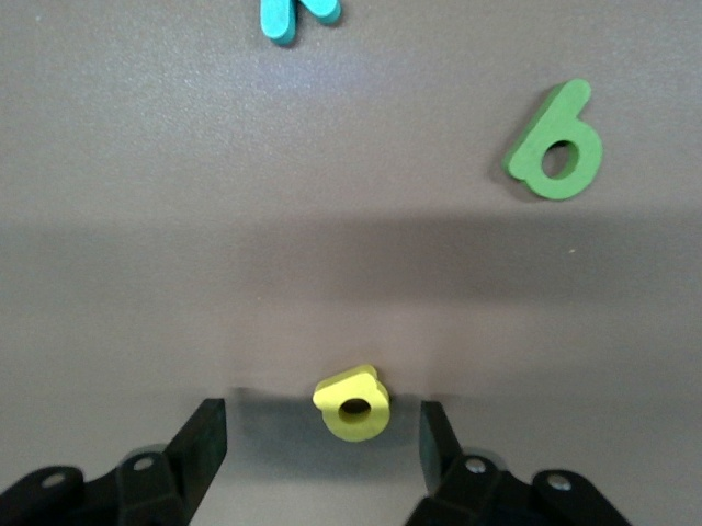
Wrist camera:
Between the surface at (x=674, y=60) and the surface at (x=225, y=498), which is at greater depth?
The surface at (x=225, y=498).
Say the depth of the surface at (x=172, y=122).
139 millimetres.
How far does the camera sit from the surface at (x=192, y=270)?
150 millimetres.
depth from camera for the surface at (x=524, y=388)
152 millimetres.
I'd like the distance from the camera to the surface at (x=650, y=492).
157 millimetres.
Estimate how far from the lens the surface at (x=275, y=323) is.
153 millimetres.
